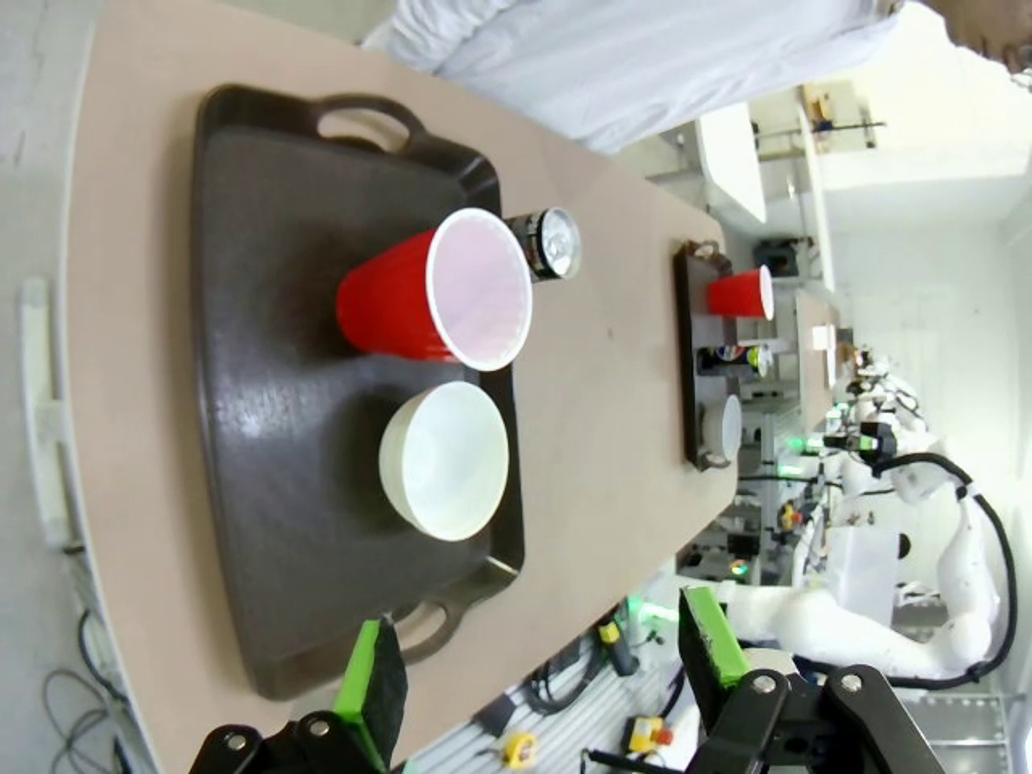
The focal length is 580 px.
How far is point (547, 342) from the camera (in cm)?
63.3
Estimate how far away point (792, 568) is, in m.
2.386
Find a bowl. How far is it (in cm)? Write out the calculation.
Pixel: (445, 460)
Opposite edges: (443, 384), (443, 539)
Apparent span = 539 - 384 = 155 px
Physical span ~ 11.1 cm
Depth = focal length * physical span / apparent span = 580 * 11.1 / 155 = 41.5 cm
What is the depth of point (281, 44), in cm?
36.0
